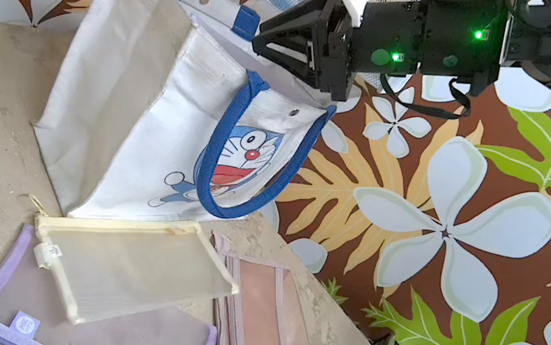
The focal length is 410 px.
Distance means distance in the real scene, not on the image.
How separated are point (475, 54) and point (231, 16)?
32.9 centimetres

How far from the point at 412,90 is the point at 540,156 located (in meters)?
0.187

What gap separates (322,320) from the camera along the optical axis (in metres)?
0.623

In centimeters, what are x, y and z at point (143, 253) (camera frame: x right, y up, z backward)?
(-15.2, -8.7, -44.9)

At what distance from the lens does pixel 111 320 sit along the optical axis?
0.374 m

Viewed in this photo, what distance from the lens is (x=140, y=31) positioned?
39.4 centimetres

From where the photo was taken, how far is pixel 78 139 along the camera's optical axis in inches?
17.37

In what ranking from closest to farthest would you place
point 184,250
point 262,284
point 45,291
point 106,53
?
point 45,291 < point 106,53 < point 184,250 < point 262,284

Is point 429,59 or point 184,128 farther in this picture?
point 184,128

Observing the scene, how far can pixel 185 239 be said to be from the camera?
51.8 centimetres

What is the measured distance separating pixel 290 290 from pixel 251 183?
147 mm

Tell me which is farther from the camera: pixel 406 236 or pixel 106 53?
pixel 406 236

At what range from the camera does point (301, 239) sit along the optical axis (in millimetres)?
778

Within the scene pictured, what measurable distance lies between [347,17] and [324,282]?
51.2cm

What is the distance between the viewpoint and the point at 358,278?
74.3cm

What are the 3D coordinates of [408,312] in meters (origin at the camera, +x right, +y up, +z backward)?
(0.215, -0.220, -0.716)

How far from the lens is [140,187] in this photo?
1.446 ft

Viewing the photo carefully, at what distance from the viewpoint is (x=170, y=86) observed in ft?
1.221

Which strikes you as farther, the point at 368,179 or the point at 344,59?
the point at 368,179

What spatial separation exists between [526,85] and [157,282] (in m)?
0.544

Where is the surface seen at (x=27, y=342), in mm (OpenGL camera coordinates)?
(-196, -126, -298)

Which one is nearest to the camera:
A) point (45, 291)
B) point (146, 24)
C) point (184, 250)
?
point (45, 291)
